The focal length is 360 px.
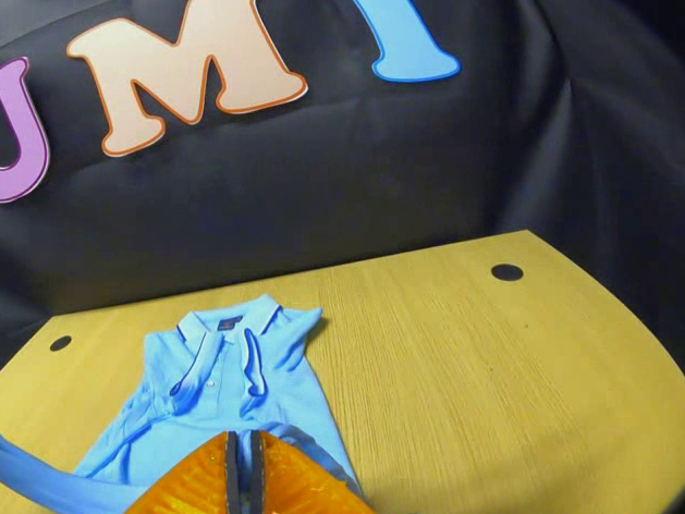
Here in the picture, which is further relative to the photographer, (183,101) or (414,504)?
(183,101)

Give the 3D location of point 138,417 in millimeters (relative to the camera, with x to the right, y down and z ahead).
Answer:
(-224, 212, 310)

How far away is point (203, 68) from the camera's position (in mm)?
457

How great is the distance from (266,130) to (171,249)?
303 millimetres

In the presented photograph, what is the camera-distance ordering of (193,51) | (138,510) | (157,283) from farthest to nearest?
(157,283)
(193,51)
(138,510)

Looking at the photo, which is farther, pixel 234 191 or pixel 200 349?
pixel 234 191

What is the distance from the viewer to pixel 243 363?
0.407m

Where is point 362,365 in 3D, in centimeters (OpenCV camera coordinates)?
(2.9, 14.5, 40.2)

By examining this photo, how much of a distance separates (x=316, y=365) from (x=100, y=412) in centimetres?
30.1

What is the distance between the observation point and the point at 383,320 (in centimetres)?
47.9

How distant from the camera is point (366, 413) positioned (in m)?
0.332

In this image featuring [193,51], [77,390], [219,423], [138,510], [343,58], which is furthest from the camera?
[343,58]

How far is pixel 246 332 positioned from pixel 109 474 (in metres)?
0.286

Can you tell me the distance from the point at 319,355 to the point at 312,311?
0.071 m

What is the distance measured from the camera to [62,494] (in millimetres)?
98

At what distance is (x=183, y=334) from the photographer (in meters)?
0.495

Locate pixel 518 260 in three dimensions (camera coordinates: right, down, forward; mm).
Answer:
(322, 0, 570)

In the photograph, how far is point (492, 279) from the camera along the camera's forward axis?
1.742ft

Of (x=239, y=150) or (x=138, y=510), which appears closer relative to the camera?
(x=138, y=510)

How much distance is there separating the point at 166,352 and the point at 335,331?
0.825 ft

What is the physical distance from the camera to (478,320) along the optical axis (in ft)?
1.465

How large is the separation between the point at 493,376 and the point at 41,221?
2.579ft

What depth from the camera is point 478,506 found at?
0.209 metres
